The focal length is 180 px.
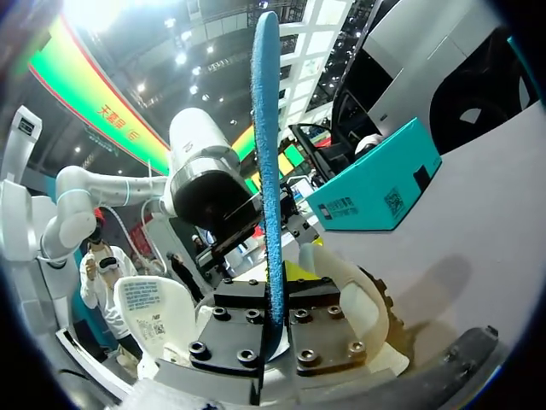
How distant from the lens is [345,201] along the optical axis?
0.390 metres

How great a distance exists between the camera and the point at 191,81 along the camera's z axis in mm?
4429

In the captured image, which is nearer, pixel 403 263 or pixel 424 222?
pixel 403 263

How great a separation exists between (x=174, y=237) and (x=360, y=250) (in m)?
5.390

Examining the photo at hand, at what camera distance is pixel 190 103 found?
5084mm

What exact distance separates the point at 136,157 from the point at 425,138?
712.8 centimetres

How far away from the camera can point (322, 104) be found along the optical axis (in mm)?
7546

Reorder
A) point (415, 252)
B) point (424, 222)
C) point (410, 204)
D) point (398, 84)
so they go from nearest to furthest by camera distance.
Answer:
point (415, 252) → point (424, 222) → point (410, 204) → point (398, 84)

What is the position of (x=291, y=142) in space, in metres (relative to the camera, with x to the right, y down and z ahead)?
(0.614, -2.342, 7.550)

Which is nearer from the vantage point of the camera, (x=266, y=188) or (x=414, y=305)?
(x=266, y=188)

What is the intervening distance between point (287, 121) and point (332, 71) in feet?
10.670

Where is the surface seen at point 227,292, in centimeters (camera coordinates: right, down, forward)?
(-2.3, 4.4, 7.3)

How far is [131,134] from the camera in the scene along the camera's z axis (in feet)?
13.922

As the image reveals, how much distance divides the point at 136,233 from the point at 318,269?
23.108ft

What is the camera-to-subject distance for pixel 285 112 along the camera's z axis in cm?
752.9

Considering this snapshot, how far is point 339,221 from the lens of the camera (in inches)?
18.92

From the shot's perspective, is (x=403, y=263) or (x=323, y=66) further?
(x=323, y=66)

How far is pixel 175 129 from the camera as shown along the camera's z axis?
0.279m

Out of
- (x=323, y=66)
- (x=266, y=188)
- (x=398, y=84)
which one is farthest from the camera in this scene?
(x=323, y=66)

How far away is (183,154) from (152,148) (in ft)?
22.353

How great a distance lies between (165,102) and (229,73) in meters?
2.329

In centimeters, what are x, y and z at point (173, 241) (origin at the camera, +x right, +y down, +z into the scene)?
(-297.3, 128.3, 449.4)

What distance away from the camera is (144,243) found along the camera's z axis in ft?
16.042
